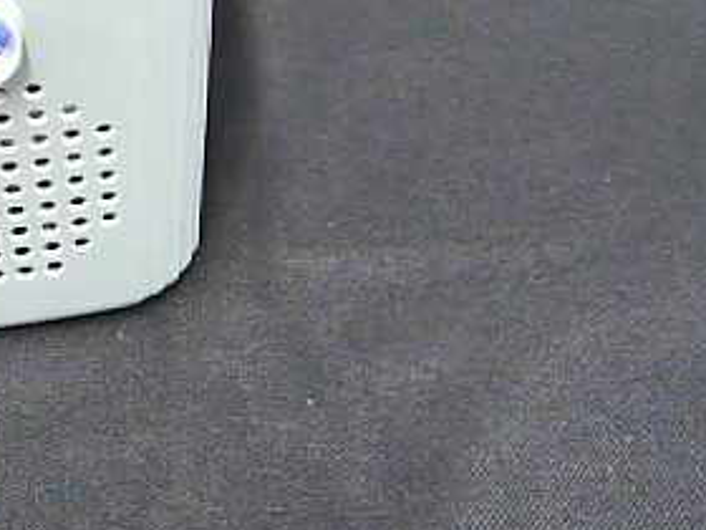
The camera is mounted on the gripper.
**Question:** What's the camera's distance to pixel column 619, row 107?
[a] 82 centimeters [b] 38 centimeters [c] 56 centimeters
**Answer:** [c]

**Question:** What distance separates pixel column 129, row 210 from the camera?
[a] 124 centimeters [b] 41 centimeters [c] 72 centimeters
**Answer:** [b]

**Question:** Could you estimate how far pixel column 56, row 276 is from the camera?
[a] 144 centimeters [b] 43 centimeters [c] 78 centimeters [d] 265 centimeters
**Answer:** [b]

**Question:** Which is nearer to the camera, would you say: pixel column 11, row 435 or pixel column 515, row 205?
[a] pixel column 11, row 435 [b] pixel column 515, row 205
**Answer:** [a]

